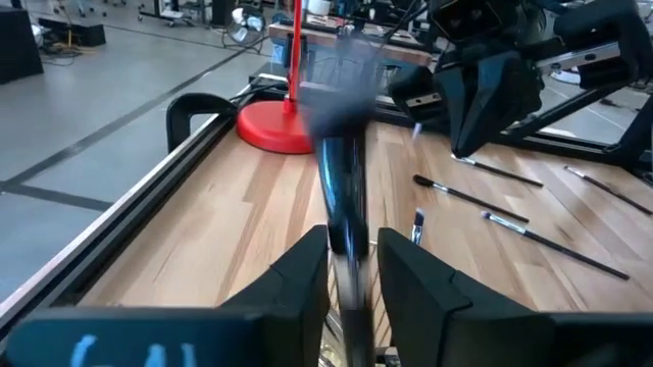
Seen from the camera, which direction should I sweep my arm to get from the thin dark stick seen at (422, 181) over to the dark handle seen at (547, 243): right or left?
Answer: right
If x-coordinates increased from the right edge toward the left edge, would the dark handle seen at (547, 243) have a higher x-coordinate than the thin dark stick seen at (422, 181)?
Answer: no
